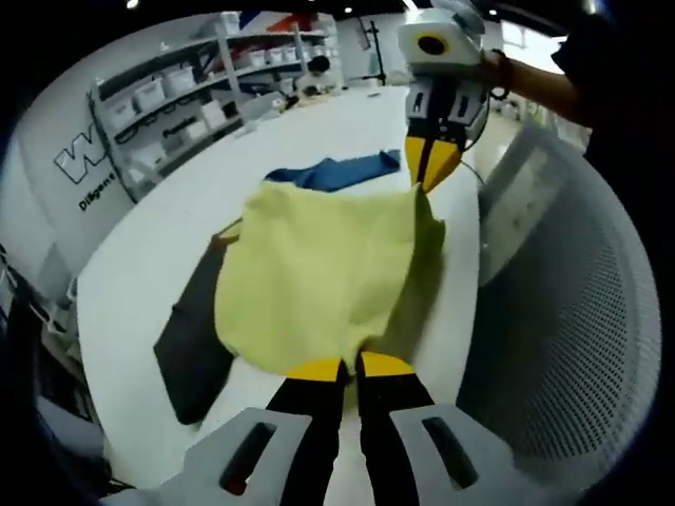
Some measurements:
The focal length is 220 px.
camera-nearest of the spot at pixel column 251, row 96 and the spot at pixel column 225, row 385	spot at pixel column 225, row 385
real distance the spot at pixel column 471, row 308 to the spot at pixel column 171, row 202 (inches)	30.4
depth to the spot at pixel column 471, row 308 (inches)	8.0
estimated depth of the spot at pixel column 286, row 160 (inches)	21.0
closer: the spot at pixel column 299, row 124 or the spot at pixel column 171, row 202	spot at pixel column 171, row 202
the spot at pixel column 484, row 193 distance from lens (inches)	12.6
